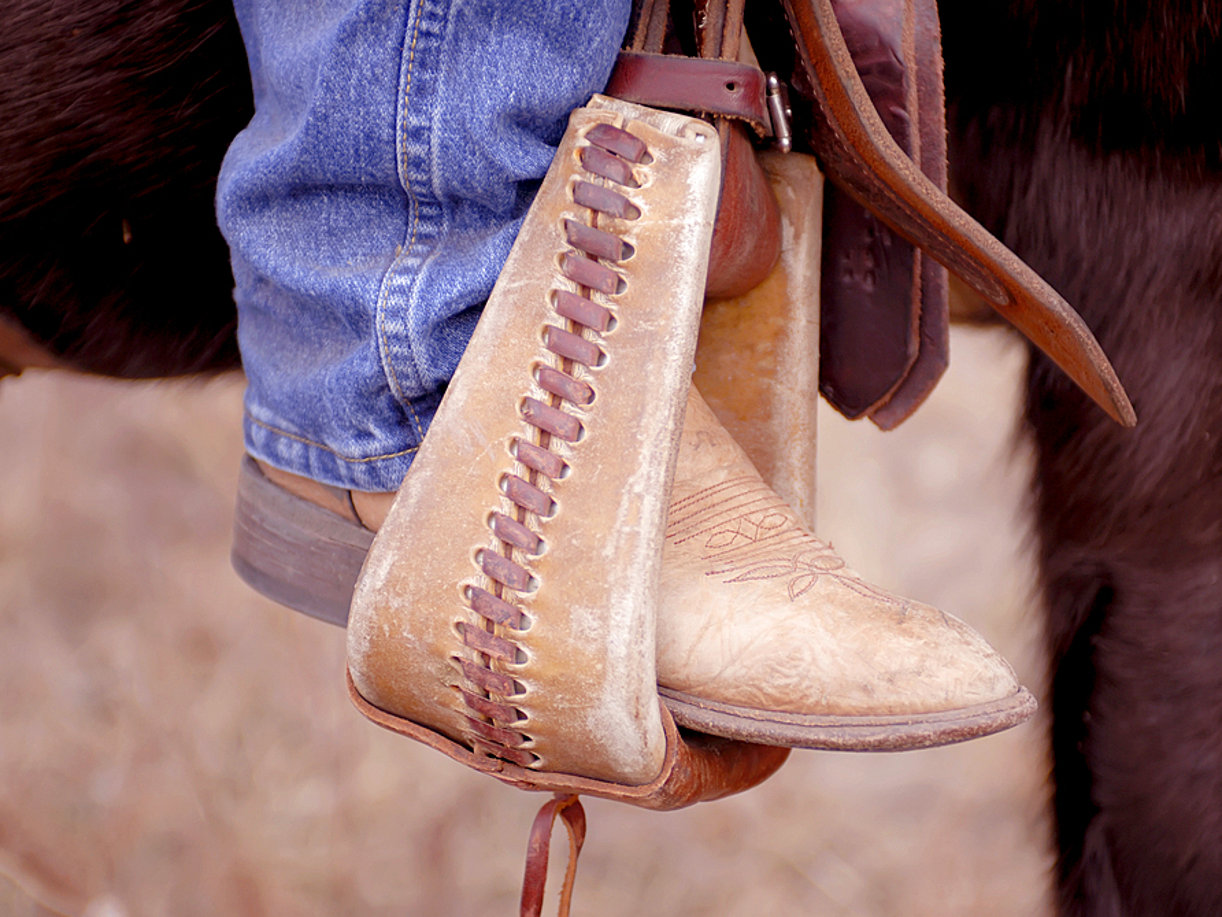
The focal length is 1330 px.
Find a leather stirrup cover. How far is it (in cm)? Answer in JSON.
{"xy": [556, 492], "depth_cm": 42.2}
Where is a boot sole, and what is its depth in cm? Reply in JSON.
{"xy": [334, 565], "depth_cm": 51.5}
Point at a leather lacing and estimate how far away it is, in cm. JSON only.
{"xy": [550, 425], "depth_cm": 42.3}
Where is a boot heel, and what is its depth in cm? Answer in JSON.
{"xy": [295, 548], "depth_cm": 52.4}
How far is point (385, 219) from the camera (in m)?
0.461
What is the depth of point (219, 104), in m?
0.592
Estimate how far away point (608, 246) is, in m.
0.428
